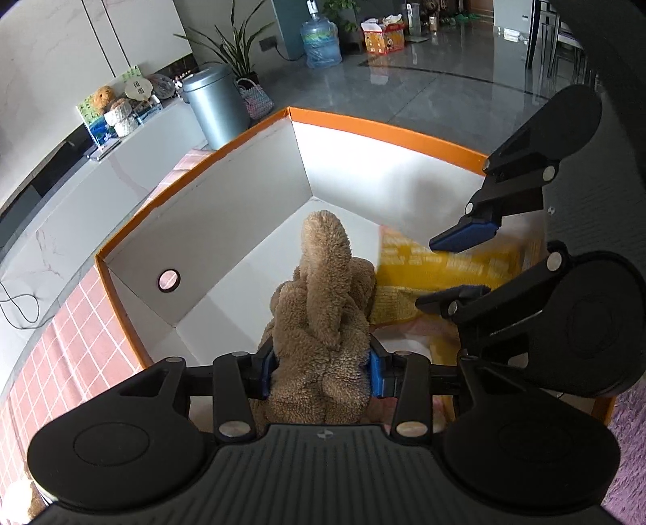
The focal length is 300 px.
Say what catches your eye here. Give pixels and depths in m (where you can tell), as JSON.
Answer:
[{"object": "orange-rimmed box", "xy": [193, 173]}, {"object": "pink-checked bench", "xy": [69, 323], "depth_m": 0.285}, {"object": "brown plush", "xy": [323, 306], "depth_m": 0.110}]

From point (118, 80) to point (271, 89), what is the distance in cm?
102.5

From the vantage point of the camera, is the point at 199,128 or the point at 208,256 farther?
the point at 199,128

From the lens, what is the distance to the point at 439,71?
1.558 m

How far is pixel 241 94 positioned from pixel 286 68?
837 mm

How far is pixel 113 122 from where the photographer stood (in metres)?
1.047

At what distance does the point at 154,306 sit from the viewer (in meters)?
0.228

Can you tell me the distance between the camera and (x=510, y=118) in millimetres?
1099

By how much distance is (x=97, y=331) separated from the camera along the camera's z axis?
26.4 centimetres

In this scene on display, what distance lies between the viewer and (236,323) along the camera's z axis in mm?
240

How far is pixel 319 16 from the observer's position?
165.2 centimetres

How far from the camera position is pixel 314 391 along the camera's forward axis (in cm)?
10.5

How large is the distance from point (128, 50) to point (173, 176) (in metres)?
1.373

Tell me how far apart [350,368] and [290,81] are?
2.139 m

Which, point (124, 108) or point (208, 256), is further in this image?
point (124, 108)

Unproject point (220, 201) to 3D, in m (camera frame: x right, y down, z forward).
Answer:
(-0.091, -0.060, 0.246)

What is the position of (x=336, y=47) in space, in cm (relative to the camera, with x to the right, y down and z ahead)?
(8.3, -168.4, 181.2)

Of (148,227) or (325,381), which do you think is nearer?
(325,381)
